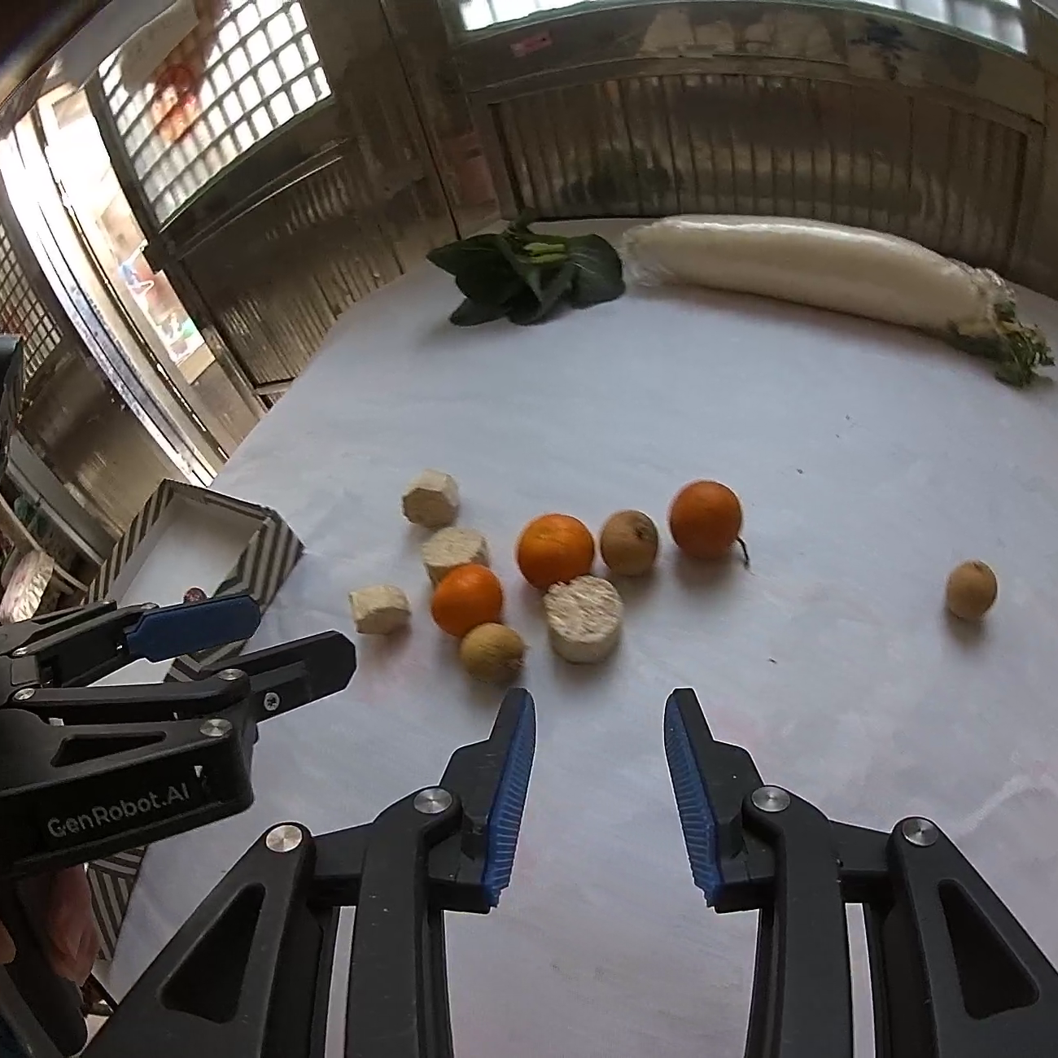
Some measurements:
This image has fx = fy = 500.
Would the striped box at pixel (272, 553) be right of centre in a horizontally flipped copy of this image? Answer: yes
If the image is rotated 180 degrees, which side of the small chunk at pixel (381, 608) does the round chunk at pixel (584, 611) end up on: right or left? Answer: left
